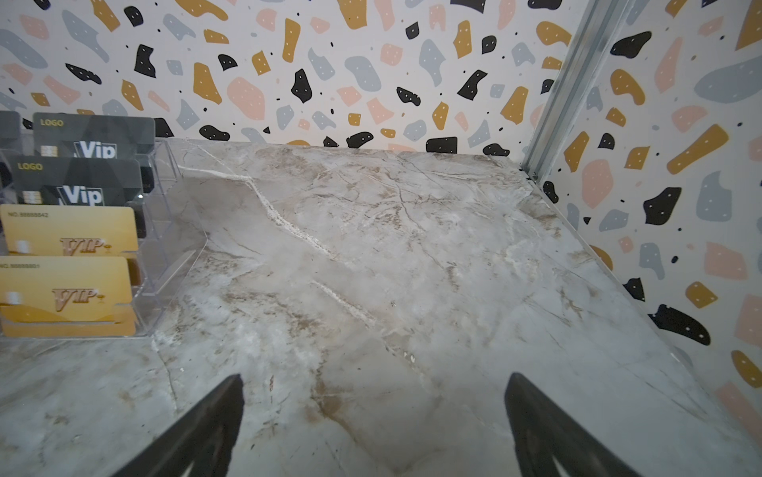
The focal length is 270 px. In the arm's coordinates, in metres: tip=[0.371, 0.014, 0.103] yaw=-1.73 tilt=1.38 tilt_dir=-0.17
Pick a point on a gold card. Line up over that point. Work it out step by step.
Gold card: at (72, 290)
Going straight down, the gripper lands at: (365, 467)
Gap right in the picture ≈ -0.202 m
Gap up in the picture ≈ 0.075 m
Picture right, in the arm's axes = (cos(yaw), sin(yaw)) = (cos(-1.73), sin(-1.73)) = (-0.159, -0.987)
Picture up, in the arm's axes = (-sin(yaw), cos(yaw)) = (0.987, -0.159)
Move = gap right × picture right + gap up × picture up = -0.202 × (-0.159, -0.987) + 0.075 × (0.987, -0.159) = (0.106, 0.187) m
New position = tip + move = (0.371, 0.014) + (0.106, 0.187) = (0.477, 0.201) m
Distance to move = √(0.106² + 0.187²) = 0.215 m
Lined up to begin with (within 0.02 m)? 0.215 ≥ 0.02, so no
